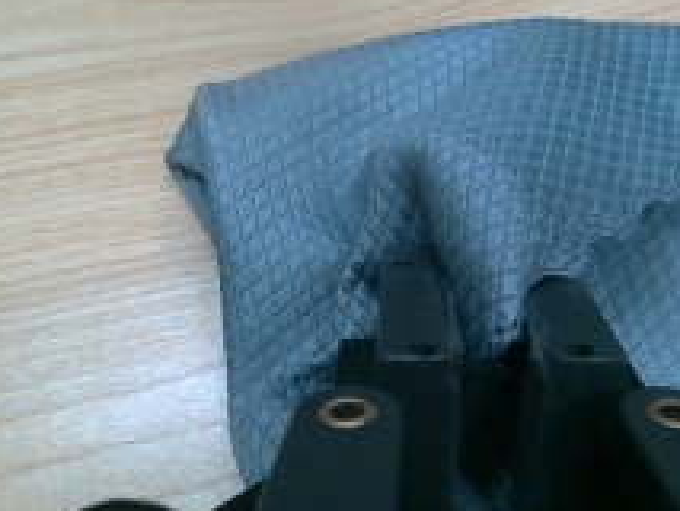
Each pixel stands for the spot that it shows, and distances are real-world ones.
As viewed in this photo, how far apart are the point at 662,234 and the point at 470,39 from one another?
4.8 cm

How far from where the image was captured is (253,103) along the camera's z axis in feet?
0.391

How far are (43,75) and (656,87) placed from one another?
127 millimetres

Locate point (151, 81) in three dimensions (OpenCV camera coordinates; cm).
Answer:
(-4.0, -3.8, 15.4)

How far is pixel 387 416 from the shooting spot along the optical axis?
0.226 ft

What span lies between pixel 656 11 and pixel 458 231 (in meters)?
0.095

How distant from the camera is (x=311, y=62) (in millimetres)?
127

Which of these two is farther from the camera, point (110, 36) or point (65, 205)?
point (110, 36)

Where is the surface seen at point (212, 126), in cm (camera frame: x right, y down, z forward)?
(-2.0, -2.1, 11.5)

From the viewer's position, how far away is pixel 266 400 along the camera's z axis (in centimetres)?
9.6

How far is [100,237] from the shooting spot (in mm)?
135

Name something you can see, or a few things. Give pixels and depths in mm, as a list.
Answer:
- grey cloth (617,170): 97 mm

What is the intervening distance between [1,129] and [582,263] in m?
0.122

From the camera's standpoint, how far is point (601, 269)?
0.322 feet

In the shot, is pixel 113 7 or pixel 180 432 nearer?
pixel 180 432

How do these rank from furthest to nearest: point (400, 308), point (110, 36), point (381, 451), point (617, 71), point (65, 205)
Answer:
point (110, 36) > point (65, 205) > point (617, 71) > point (400, 308) > point (381, 451)

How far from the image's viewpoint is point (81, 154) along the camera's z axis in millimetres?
145

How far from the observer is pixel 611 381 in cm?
7.3
